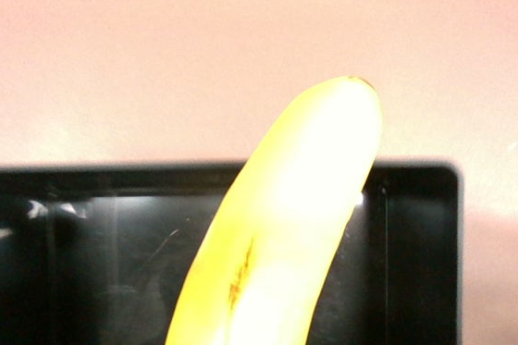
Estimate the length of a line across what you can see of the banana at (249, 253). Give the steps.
True span ≈ 3.8 cm
Edges: (204, 238), (324, 279)
Apparent span = √((324 - 204)² + (279 - 238)²) = 127 px
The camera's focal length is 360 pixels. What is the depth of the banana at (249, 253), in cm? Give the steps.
Depth = focal length × true span / apparent span = 360 × 3.8 / 127 = 10.8 cm
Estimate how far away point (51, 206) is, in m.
0.310
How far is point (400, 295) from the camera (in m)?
0.286
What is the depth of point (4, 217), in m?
0.249
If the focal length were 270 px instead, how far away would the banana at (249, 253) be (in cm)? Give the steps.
Depth = focal length × true span / apparent span = 270 × 3.8 / 127 = 8.1 cm
